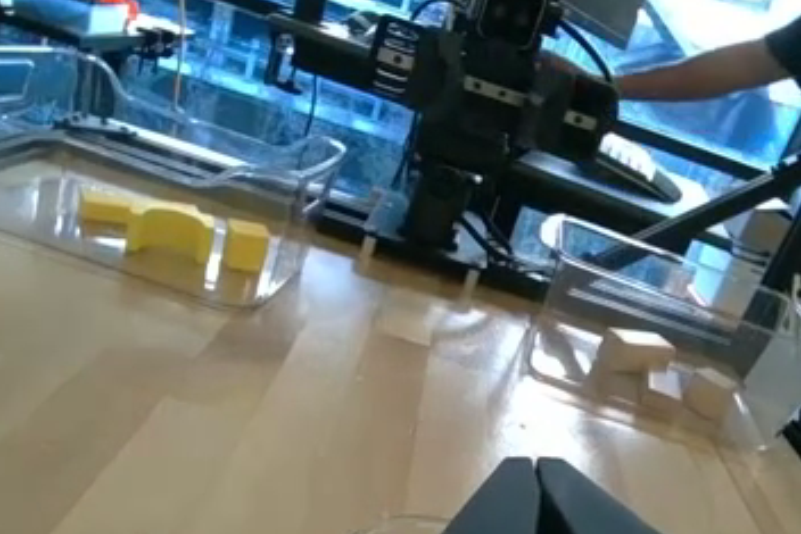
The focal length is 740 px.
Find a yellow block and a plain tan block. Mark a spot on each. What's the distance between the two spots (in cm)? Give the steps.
Yellow block: pixel (169, 228), depth ~ 57.0 cm
Plain tan block: pixel (633, 353), depth ~ 61.8 cm
Difference across the image ~ 38.4 cm
Depth difference = 61.8 - 57.0 = 4.8 cm
Straight-line distance = sqrt(difference across the image**2 + depth difference**2) = sqrt(38.4**2 + 4.8**2) = 38.7 cm
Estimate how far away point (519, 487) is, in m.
0.091
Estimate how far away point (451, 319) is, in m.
0.663
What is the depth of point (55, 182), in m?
0.554
